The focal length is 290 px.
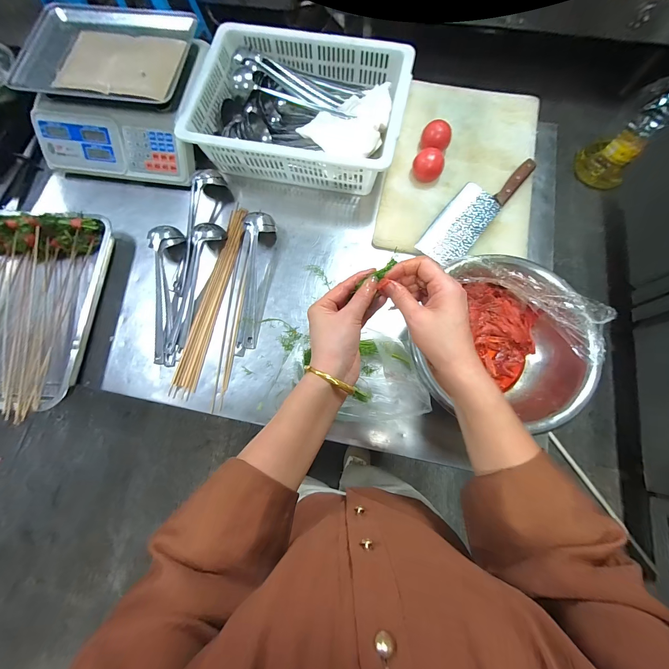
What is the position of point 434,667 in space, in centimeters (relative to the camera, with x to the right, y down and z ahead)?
(5.4, 17.9, 15.7)

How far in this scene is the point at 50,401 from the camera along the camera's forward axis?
0.51 m

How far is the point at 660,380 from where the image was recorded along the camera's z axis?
105.8cm

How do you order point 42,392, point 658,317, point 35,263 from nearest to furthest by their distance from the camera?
point 42,392, point 35,263, point 658,317

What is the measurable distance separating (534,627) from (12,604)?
6.152ft

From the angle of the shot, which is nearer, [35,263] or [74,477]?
[35,263]

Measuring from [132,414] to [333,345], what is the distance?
52.80 inches

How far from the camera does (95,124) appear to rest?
1.944 feet

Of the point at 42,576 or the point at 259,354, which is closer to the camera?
the point at 259,354

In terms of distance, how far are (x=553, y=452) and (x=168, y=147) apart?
1.63m

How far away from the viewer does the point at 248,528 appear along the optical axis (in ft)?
0.84

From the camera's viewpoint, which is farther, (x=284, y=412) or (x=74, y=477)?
(x=74, y=477)

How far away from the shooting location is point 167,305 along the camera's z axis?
578mm

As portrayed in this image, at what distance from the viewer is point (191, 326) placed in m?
0.57

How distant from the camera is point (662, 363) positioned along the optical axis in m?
1.07

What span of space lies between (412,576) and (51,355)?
0.69 m

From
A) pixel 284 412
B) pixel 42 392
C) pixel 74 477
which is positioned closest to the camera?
pixel 284 412

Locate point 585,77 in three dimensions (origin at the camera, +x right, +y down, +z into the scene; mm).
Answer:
(1428, -1463, 1653)

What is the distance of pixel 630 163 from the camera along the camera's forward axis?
4.503 ft

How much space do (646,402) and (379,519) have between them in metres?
1.37

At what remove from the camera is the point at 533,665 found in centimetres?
15.6

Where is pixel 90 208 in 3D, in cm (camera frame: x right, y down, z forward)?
(-53.5, -27.5, 63.6)

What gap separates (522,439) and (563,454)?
4.131 feet
